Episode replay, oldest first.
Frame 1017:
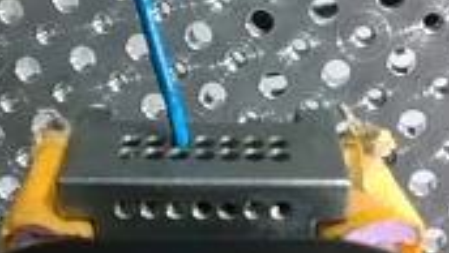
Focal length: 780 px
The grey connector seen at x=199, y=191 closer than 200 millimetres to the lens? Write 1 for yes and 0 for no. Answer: 1
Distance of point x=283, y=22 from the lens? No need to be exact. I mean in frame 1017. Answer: 242 millimetres
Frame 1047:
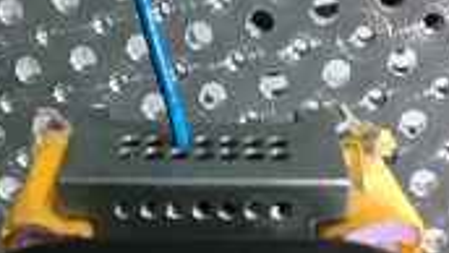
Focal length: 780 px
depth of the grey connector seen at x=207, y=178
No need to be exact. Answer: 112 millimetres
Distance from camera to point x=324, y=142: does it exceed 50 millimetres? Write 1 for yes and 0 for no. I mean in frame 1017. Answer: 1
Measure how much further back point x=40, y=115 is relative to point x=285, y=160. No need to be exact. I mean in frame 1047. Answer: 149 millimetres
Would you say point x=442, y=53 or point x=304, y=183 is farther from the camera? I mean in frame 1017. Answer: point x=442, y=53
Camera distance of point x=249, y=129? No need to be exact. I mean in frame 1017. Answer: 123 millimetres
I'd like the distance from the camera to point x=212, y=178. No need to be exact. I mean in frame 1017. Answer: 112 millimetres
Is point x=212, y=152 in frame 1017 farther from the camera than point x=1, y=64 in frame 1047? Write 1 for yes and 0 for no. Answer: 0
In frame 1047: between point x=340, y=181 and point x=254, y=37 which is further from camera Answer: point x=254, y=37
